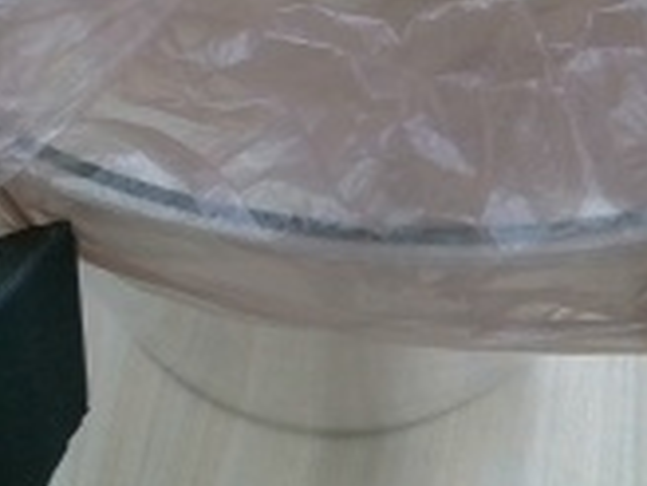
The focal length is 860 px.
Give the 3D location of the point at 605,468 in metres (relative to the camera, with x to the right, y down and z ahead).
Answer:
(0.073, 0.058, 0.224)

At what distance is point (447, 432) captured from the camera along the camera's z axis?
0.743 ft

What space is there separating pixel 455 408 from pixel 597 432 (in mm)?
38

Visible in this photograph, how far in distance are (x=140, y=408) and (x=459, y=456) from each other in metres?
0.085

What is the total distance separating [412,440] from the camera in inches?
8.87

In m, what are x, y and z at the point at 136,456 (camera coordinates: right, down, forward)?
(-0.048, 0.055, 0.223)

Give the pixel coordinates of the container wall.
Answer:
(317, 381)

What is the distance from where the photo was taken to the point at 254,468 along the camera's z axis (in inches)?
8.75

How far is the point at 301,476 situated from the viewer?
0.222 metres

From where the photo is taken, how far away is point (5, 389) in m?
0.080

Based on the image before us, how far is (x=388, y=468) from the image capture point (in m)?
0.223

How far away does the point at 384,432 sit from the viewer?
0.226 m

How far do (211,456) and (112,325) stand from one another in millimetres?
45

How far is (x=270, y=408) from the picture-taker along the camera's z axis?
22.5cm
